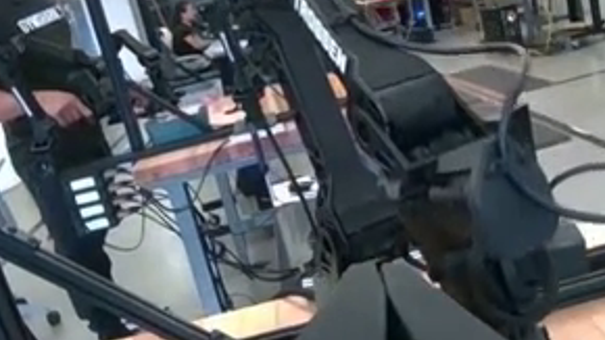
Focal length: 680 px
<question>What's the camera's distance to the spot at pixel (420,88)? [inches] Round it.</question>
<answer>19 inches</answer>
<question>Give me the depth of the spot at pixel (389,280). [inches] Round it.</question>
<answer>4 inches</answer>
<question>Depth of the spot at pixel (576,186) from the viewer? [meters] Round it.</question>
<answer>3.10 meters</answer>
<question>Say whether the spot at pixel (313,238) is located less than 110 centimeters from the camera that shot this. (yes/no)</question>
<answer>yes</answer>
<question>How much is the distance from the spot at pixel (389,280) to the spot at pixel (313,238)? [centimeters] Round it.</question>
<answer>63 centimeters</answer>
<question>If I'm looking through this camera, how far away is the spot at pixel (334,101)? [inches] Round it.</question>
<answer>26 inches</answer>
